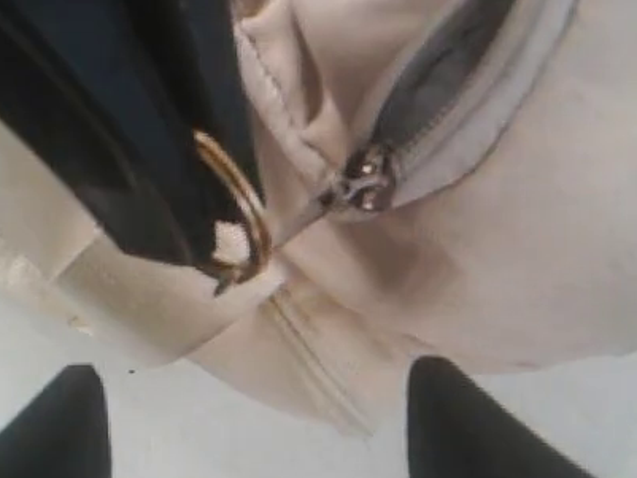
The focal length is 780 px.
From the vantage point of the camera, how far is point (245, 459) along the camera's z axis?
32.2 cm

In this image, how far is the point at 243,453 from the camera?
0.32 meters

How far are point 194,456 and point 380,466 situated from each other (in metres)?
0.08

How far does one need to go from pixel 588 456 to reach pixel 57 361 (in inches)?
9.15

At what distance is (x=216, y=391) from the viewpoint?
1.045 ft

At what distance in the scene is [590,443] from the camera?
1.190 ft

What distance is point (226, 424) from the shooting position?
319mm

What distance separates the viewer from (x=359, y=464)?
336mm

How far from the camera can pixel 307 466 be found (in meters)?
0.33

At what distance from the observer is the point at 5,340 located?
0.28 m

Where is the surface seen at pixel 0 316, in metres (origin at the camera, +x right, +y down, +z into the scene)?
(-0.117, 0.029, 0.282)

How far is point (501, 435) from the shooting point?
0.313ft

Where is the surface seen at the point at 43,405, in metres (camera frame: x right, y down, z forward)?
(-0.036, 0.022, 0.101)

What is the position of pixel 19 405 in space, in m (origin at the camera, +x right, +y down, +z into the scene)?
(-0.112, 0.063, 0.289)

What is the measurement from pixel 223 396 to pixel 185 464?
3.1cm
